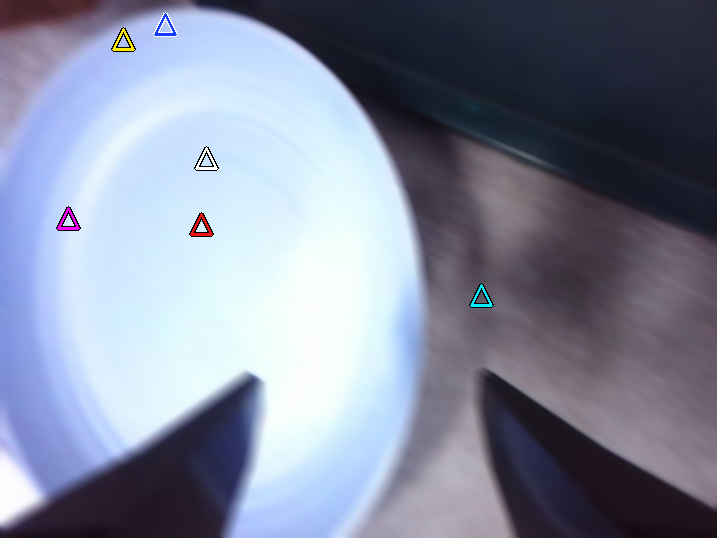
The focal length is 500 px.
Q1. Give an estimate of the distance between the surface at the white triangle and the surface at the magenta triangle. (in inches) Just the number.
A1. 2.8

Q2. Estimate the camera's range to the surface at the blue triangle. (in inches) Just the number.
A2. 6.6

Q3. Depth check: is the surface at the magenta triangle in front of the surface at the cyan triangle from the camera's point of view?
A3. No

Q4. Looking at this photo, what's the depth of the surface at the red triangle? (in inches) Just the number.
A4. 7.6

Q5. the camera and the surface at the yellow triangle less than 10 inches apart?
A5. Yes

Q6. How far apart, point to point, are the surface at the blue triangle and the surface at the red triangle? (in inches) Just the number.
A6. 2.7

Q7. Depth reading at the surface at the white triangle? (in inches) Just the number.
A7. 7.4

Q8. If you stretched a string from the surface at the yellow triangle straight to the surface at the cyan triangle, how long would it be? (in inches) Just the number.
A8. 5.9

